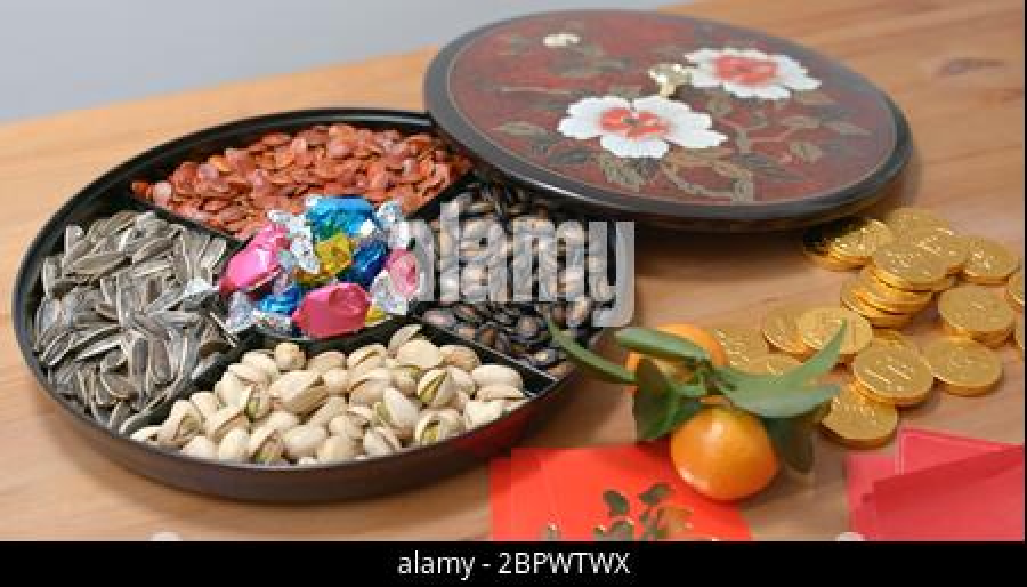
What's the span of the gold foil chocolate coin @ (x=893, y=375) along its longest direction? Reply in plain English.
Approximately 3.9 centimeters.
wondering how long the red and black lacquer lid @ (x=681, y=135) is
Reply in plain English.
It's 27.2 centimeters long.
How wide is the pink candy wrapper @ (x=334, y=311) from the gripper's point of view? Reply in plain English.
2.4 centimeters, roughly.
What depth does the camera see the red envelope @ (x=631, y=480) at? Reply in plain English.
Around 83.9 centimeters.
